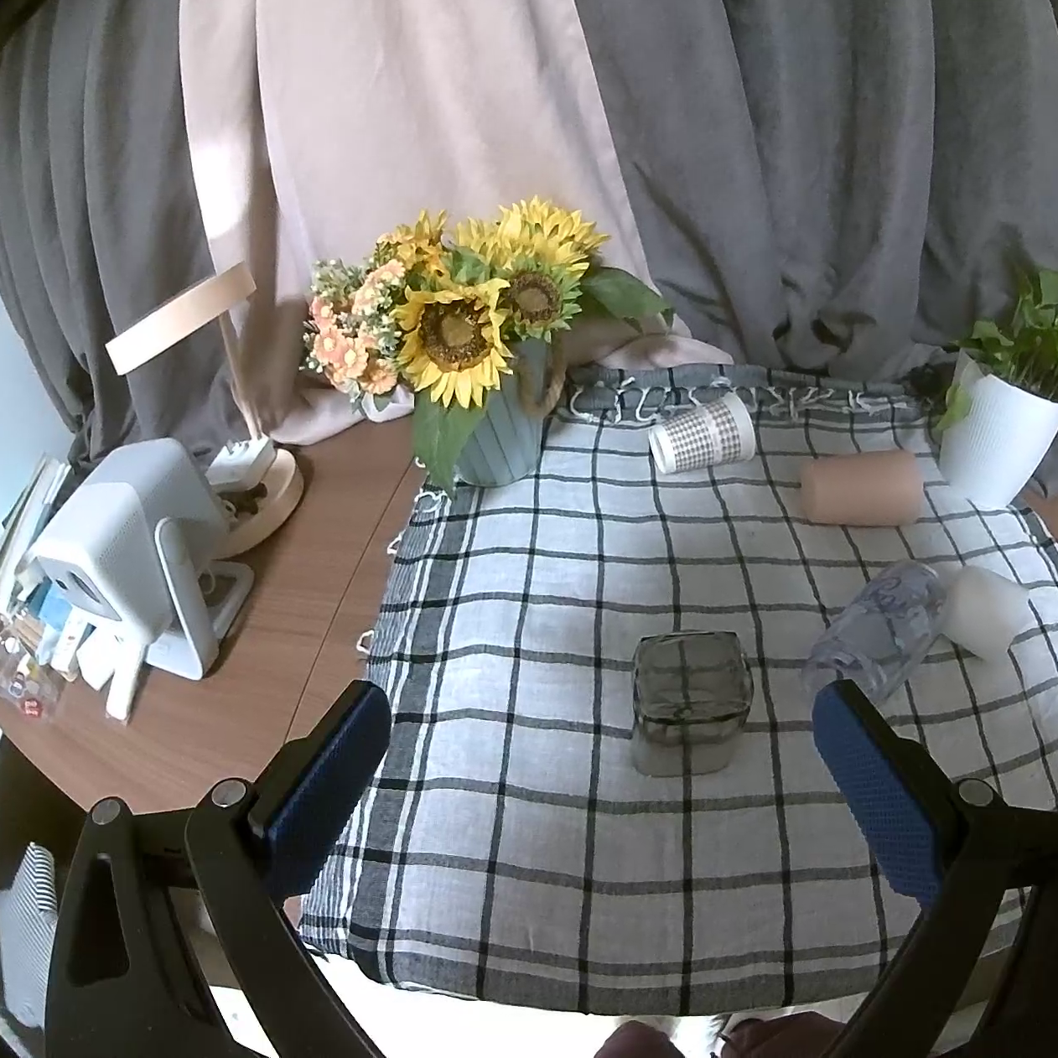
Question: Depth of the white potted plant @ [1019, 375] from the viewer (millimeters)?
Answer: 388 millimeters.

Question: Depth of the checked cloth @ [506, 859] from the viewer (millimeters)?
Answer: 266 millimeters.

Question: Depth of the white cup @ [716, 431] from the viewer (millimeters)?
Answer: 483 millimeters.

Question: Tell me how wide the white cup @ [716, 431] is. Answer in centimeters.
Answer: 5.8 centimeters.

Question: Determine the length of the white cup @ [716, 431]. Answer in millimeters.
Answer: 102 millimeters.

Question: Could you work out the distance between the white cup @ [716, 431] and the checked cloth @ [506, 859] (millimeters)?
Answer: 406 millimeters.

